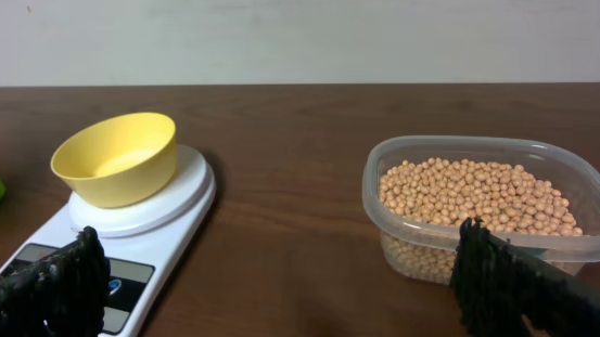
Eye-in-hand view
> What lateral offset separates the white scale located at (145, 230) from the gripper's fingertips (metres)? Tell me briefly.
Just about 0.114 m to the left.
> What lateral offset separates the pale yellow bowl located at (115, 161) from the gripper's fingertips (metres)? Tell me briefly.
Just about 0.174 m to the left.
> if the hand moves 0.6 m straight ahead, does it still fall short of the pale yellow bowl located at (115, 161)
no
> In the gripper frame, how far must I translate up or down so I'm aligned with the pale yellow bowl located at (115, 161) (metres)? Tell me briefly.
Go 0.108 m down.
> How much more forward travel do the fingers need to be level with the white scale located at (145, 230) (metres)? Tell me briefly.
0.174 m ahead.
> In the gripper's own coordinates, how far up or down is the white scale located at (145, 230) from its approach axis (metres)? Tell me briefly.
Shift 0.128 m down.
